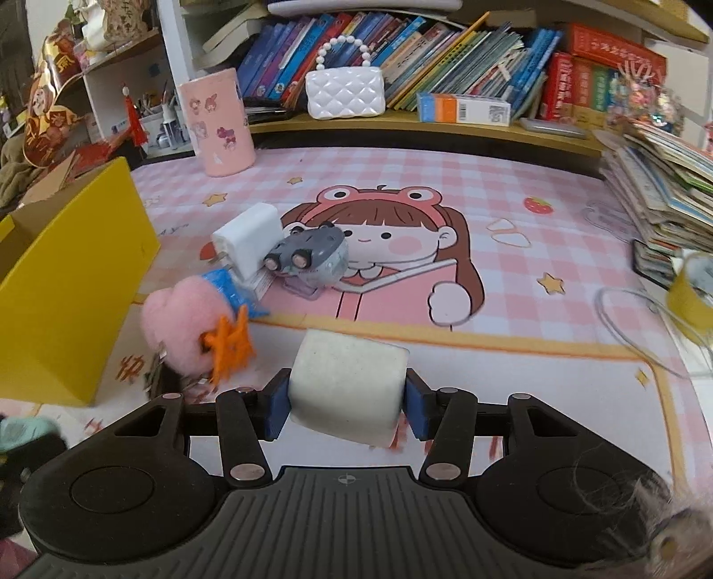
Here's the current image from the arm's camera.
Distance of the orange clip @ (230,345) from camera < 30 centimetres? True or false? True.
If I'm looking through this camera, how far away is the grey toy car @ (312,252)? Give it in cm. Round it. Say it as you would aloud. Twenty-two centimetres.
Who is nearer to the camera, the white foam block @ (350,392) or the white charger @ (250,243)? The white foam block.
Tell me how far into the scene the mat @ (513,312) sits, measured from the camera. Give it in cm. Round it. Say it as you would aloud. Twenty-three centimetres.
Which is further into the scene, pixel (546,367) or pixel (568,292)? Pixel (568,292).
Taking depth into account, what's the distance between the white foam block @ (350,392) and the orange clip @ (230,345)? Give it in cm. Round it. Say it as you would aloud. Ten centimetres.
Which sits further from the lens, pixel (507,85) or pixel (279,447)? Pixel (507,85).
